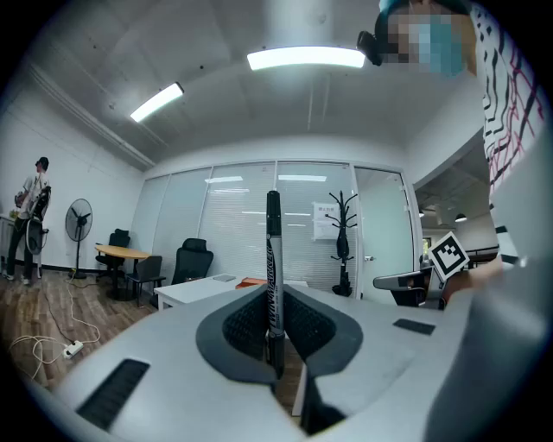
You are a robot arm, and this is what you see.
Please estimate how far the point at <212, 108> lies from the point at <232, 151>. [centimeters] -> Roughly 127.6 cm in a straight line.
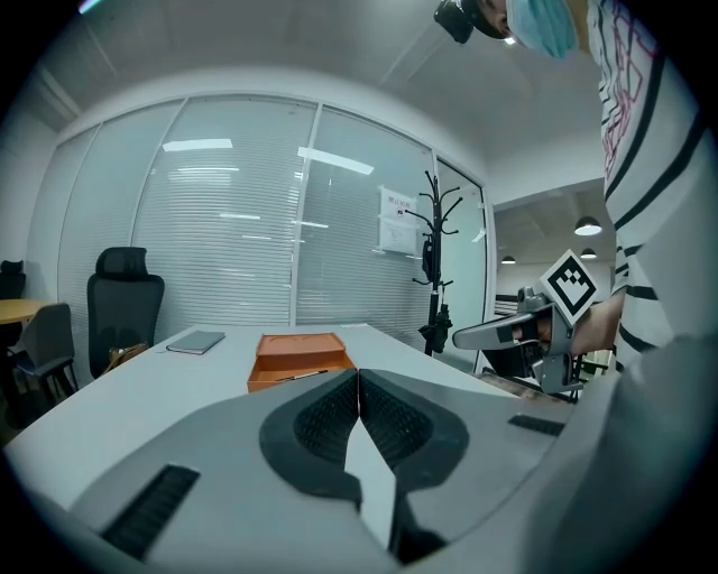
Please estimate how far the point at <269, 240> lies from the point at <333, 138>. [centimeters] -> Roughly 89.5 cm in a straight line.
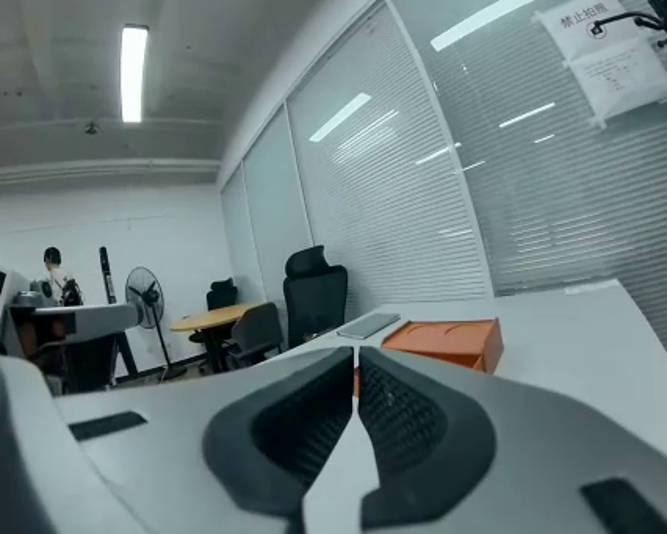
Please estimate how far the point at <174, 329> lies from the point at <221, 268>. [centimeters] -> Roughly 148.0 cm in a straight line.
